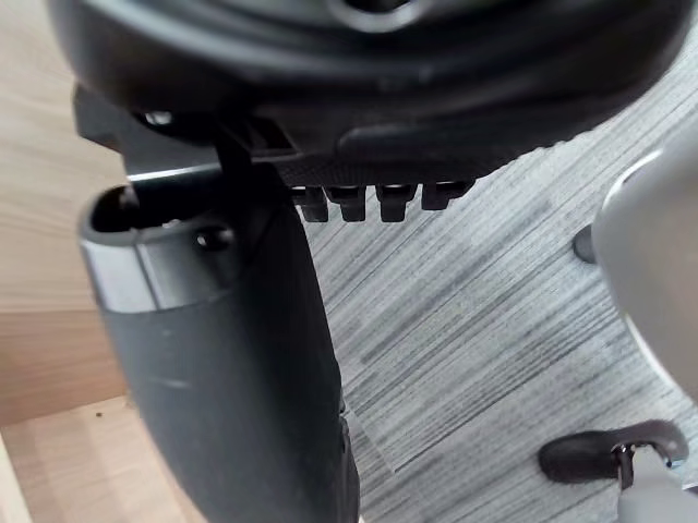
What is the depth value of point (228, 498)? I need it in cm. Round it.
6 cm
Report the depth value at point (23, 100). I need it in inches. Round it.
13 in
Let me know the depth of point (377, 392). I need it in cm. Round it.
64 cm
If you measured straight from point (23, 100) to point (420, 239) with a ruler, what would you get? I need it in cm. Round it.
56 cm
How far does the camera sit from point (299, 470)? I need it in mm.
65 mm
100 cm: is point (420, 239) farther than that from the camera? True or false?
False
